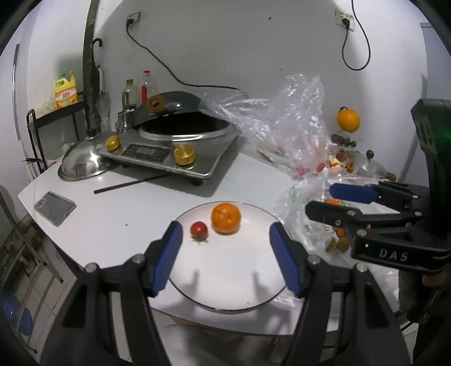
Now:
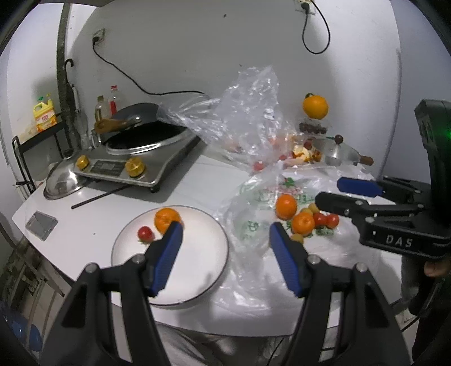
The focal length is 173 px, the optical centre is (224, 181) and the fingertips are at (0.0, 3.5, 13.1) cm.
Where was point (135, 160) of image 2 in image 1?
[187, 148]
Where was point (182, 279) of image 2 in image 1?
[237, 281]
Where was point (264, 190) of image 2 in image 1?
[311, 195]
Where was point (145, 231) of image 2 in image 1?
[201, 227]
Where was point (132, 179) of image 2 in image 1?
[179, 168]
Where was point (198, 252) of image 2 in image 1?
[255, 252]
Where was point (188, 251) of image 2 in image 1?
[243, 251]
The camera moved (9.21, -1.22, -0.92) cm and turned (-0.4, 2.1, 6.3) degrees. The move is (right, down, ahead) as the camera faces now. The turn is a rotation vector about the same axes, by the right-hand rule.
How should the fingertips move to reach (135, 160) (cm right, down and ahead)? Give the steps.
In image 1: (187, 148)
Lens distortion: too large to triangulate
Depth by eye ≈ 31.4 cm
Right of the camera ≈ -17.9 cm
Down from the camera ≈ -4.3 cm
From the fingertips = (right, down, depth) − fingertips = (-17.9, -4.3, 31.4) − (0.0, 3.5, 13.1) = (-17.9, -7.8, 18.3) cm
Between the fingers? no
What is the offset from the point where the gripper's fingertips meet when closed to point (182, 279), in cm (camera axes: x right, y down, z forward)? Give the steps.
In image 1: (237, 281)
Lens distortion: too large to triangulate
Depth by eye ≈ 20.5 cm
Right of the camera ≈ -5.7 cm
Down from the camera ≈ 13.3 cm
From the fingertips = (right, down, depth) − fingertips = (-5.7, 13.3, 20.5) − (0.0, 3.5, 13.1) = (-5.7, 9.8, 7.4) cm
Between the fingers? no
